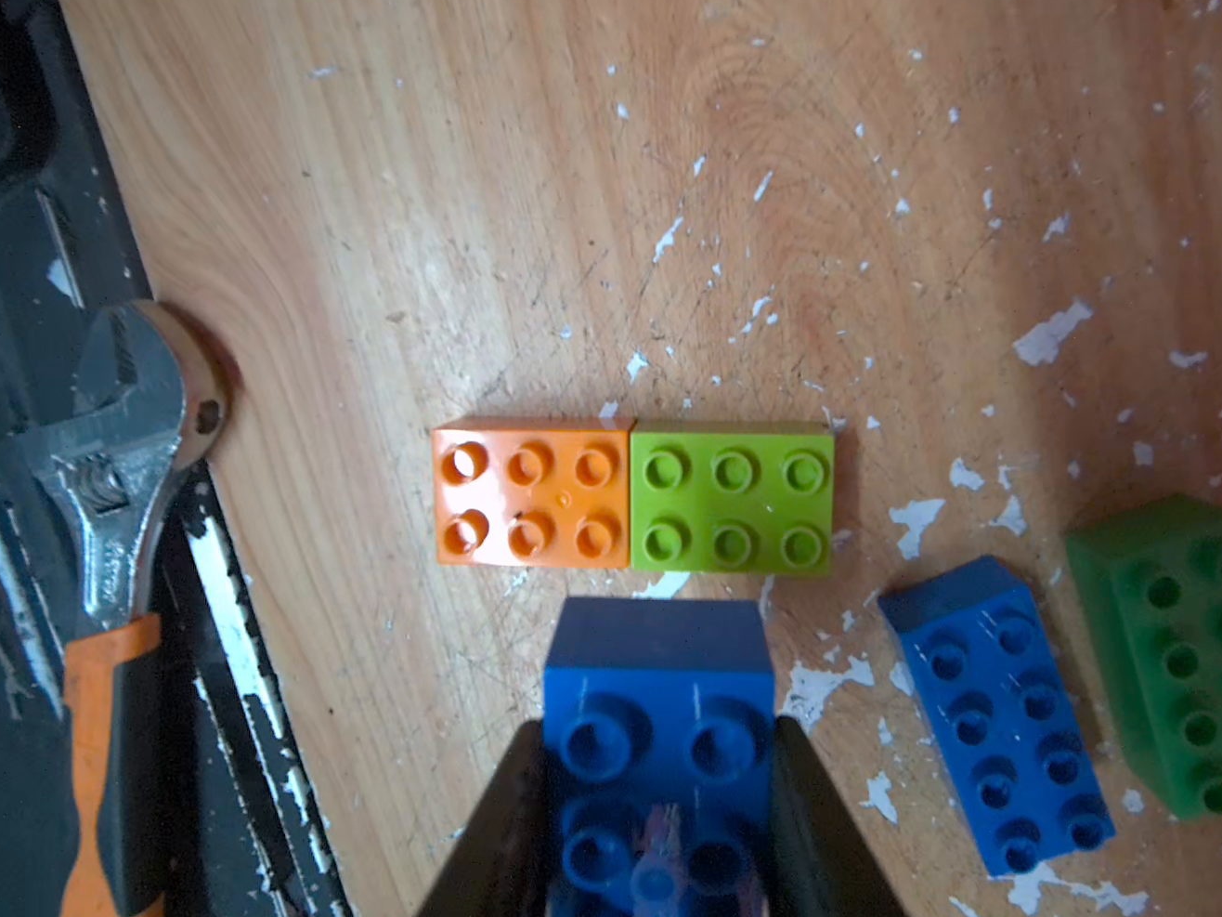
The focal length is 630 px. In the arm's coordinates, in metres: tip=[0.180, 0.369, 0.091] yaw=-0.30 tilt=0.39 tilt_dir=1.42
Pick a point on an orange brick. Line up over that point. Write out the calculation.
Orange brick: pixel (530, 492)
Going straight down, the gripper lands at: (666, 756)
Error right in the image: about -0.037 m
Error up in the image: about 0.024 m
Image right, in the arm's axes = (cos(yaw), sin(yaw)) = (cos(-0.30), sin(-0.30)) = (0.955, -0.296)
Image up, in the arm's axes = (-sin(yaw), cos(yaw)) = (0.296, 0.955)
Move = error right * image right + error up * image up = -0.037 * (0.955, -0.296) + 0.024 * (0.296, 0.955) = (-0.028, 0.034) m
Target = tip + move = (0.180, 0.369) + (-0.028, 0.034) = (0.152, 0.403) m
Length of the move = sqrt((-0.028)^2 + 0.034^2) = 0.044 m
Already lined up (within 0.02 m)? 0.044 >= 0.02, so no
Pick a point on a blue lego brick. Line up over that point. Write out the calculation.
Blue lego brick: pixel (656, 683)
Going straight down, the gripper lands at: (666, 756)
Error right in the image: about -0.001 m
Error up in the image: about 0.016 m
Image right, in the arm's axes = (cos(yaw), sin(yaw)) = (cos(-0.30), sin(-0.30)) = (0.955, -0.296)
Image up, in the arm's axes = (-sin(yaw), cos(yaw)) = (0.296, 0.955)
Move = error right * image right + error up * image up = -0.001 * (0.955, -0.296) + 0.016 * (0.296, 0.955) = (0.004, 0.016) m
Target = tip + move = (0.180, 0.369) + (0.004, 0.016) = (0.184, 0.385) m
Length of the move = sqrt(0.004^2 + 0.016^2) = 0.016 m
Already lined up (within 0.02 m)? 0.016 < 0.02, so yes
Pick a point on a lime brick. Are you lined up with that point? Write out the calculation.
Lime brick: pixel (729, 496)
Going straight down, the gripper lands at: (666, 756)
Error right in the image: about 0.011 m
Error up in the image: about 0.024 m
Image right, in the arm's axes = (cos(yaw), sin(yaw)) = (cos(-0.30), sin(-0.30)) = (0.955, -0.296)
Image up, in the arm's axes = (-sin(yaw), cos(yaw)) = (0.296, 0.955)
Move = error right * image right + error up * image up = 0.011 * (0.955, -0.296) + 0.024 * (0.296, 0.955) = (0.018, 0.020) m
Target = tip + move = (0.180, 0.369) + (0.018, 0.020) = (0.198, 0.389) m
Length of the move = sqrt(0.018^2 + 0.020^2) = 0.027 m
Lined up (within 0.02 m)? 0.027 >= 0.02, so no
